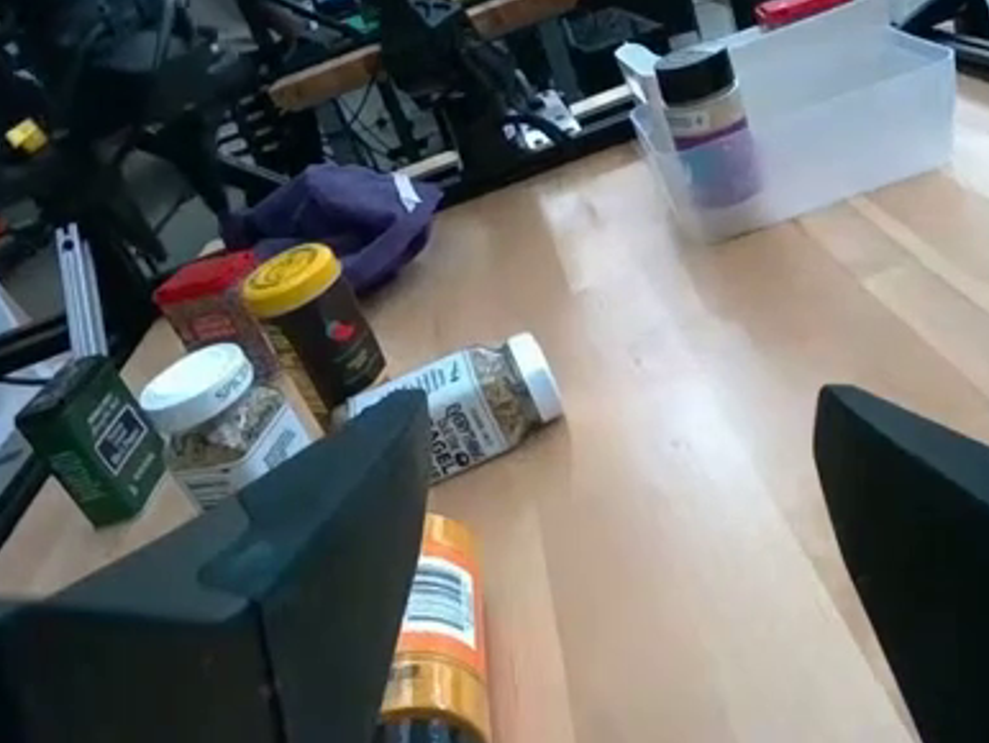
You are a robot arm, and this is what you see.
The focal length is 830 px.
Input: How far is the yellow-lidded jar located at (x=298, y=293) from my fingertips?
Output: 32.6 centimeters.
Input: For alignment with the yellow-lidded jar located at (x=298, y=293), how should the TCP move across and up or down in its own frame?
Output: 13.3 centimeters to the left, 9.5 centimeters down.
